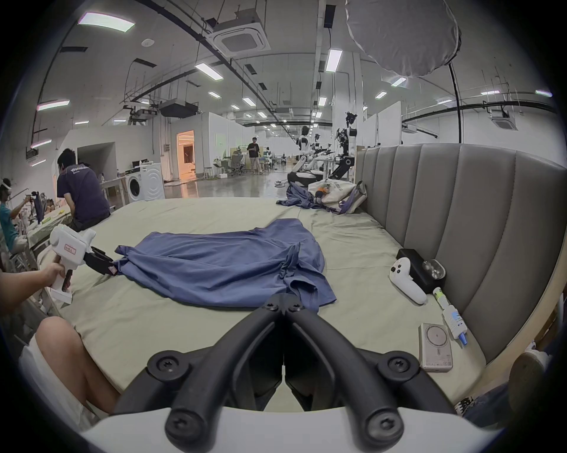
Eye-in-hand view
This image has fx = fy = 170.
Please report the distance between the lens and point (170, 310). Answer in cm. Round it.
Approximately 25 cm
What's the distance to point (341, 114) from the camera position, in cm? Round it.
Approximately 486 cm
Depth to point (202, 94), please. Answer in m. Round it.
Approximately 5.23 m
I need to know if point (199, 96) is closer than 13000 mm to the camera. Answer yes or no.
Yes
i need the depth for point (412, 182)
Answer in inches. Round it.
Approximately 17 in
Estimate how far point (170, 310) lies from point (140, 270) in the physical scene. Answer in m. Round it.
Approximately 0.19 m
